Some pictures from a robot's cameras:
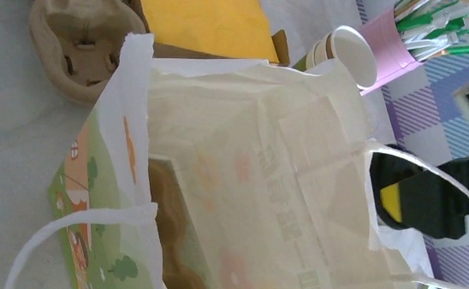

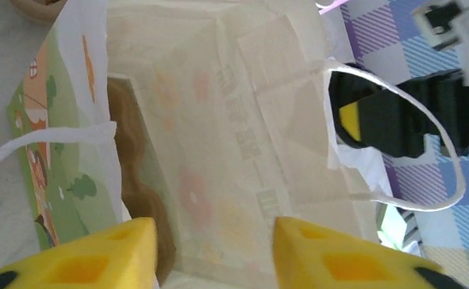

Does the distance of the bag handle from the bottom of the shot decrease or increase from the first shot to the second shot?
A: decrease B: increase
B: increase
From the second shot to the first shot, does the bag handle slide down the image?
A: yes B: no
A: yes
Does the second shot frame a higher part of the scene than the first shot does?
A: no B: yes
A: no
